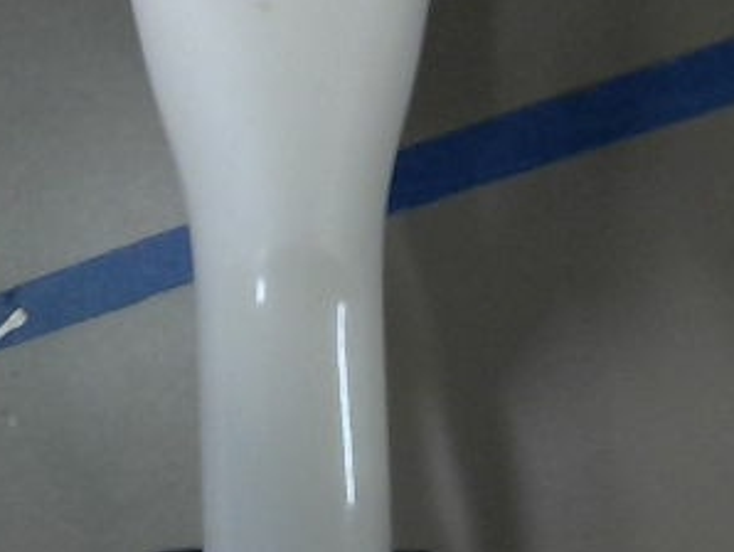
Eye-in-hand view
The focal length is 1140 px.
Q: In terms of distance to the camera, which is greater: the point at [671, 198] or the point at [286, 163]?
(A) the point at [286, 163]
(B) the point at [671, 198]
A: (B) the point at [671, 198]
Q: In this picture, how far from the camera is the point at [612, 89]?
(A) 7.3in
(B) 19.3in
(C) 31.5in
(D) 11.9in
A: (A) 7.3in
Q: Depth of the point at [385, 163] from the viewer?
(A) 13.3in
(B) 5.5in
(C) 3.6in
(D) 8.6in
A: (B) 5.5in
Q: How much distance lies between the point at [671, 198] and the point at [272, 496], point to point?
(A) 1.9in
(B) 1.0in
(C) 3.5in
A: (C) 3.5in
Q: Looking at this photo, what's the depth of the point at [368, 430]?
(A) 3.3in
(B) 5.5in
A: (B) 5.5in
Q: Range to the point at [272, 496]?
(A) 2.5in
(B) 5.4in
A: (B) 5.4in
